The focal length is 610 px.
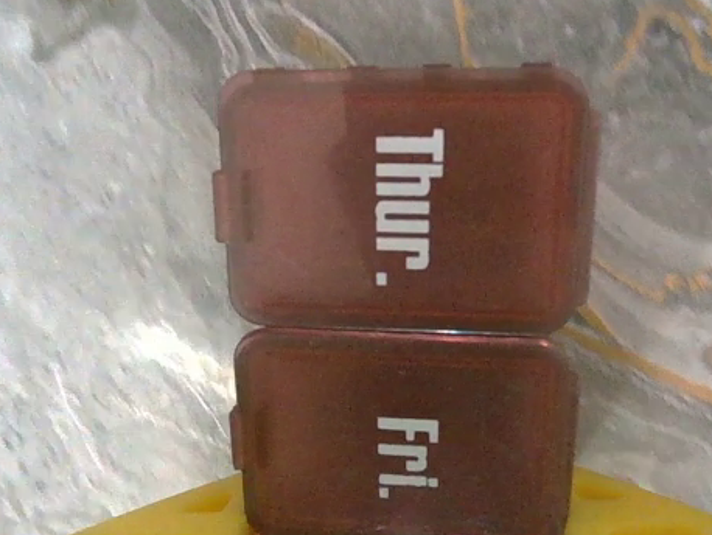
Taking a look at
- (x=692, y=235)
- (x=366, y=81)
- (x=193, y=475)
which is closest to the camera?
(x=366, y=81)

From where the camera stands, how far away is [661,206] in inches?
3.27

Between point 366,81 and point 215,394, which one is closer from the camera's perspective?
point 366,81

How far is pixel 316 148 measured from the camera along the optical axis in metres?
0.064

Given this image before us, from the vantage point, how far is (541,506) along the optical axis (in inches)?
2.68

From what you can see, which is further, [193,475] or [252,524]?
[193,475]

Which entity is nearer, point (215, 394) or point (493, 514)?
point (493, 514)

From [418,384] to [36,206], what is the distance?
0.233ft

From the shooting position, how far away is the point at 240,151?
0.215 ft

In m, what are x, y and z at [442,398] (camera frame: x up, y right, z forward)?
(-0.015, 0.010, 0.067)

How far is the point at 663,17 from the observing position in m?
0.078

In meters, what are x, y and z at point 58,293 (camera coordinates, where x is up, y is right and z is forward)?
(-0.004, -0.049, 0.103)

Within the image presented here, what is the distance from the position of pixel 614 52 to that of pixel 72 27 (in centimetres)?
7.9

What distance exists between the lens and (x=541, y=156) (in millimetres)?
59

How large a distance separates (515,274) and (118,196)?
0.065 metres

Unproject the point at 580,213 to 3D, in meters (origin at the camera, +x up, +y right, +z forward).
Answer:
(0.005, 0.023, 0.061)

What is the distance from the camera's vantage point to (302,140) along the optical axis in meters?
0.064

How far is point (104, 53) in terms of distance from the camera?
93 millimetres

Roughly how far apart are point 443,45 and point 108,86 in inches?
2.01

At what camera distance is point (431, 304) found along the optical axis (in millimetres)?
65

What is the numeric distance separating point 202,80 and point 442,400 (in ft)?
0.193

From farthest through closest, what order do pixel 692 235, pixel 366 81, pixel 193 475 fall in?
1. pixel 193 475
2. pixel 692 235
3. pixel 366 81

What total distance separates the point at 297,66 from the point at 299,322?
0.133 ft
